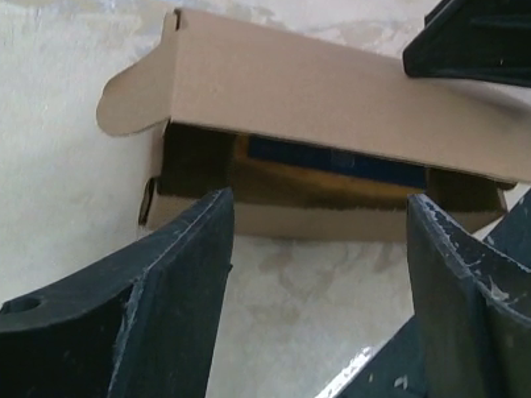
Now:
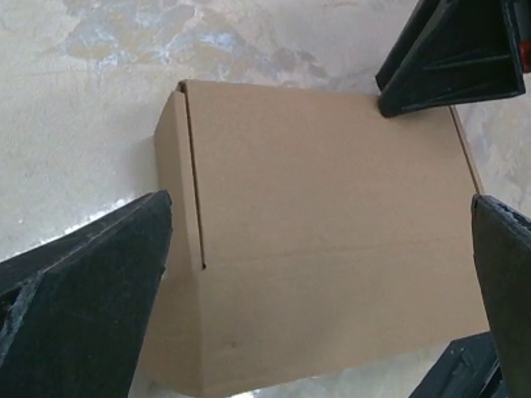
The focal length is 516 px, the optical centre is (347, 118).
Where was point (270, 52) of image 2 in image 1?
[224, 6]
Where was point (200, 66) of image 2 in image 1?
[148, 16]
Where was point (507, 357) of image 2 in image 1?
on the gripper
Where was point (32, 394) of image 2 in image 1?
on the gripper
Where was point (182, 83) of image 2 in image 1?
moved
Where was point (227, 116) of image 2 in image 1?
moved
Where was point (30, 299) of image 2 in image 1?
on the gripper
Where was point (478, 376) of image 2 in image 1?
hidden
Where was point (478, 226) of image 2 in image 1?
on the gripper
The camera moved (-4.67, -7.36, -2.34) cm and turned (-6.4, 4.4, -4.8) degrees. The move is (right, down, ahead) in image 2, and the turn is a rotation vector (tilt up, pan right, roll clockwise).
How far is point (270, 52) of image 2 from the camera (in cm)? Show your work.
Same point in image 1: (224, 6)
Lens distortion: small
With the camera's turn undone = (224, 6) rotated by (6.4, -4.4, 4.8) degrees = (189, -72)
Shift in y = -72 - 52 = -124 px
Pixels from centre = -72 - 118 = -190 px
Depth = (focal length * move down - pixels from centre * move ahead) / shift = (516 * (-7.36) - (-190) * (-2.34)) / (-124) = (-3797.76 - 444.6) / (-124) = -4242.36 / (-124) = 34.2 cm
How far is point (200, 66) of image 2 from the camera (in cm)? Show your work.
Same point in image 1: (148, 16)
Lens distortion: small
With the camera's turn undone = (148, 16) rotated by (6.4, -4.4, 4.8) degrees = (106, -69)
Shift in y = -69 - 66 = -135 px
Pixels from centre = -69 - 118 = -187 px
Depth = (focal length * move down - pixels from centre * move ahead) / shift = (516 * (-7.36) - (-187) * (-2.34)) / (-135) = (-3797.76 - 437.58) / (-135) = -4235.34 / (-135) = 31.4 cm
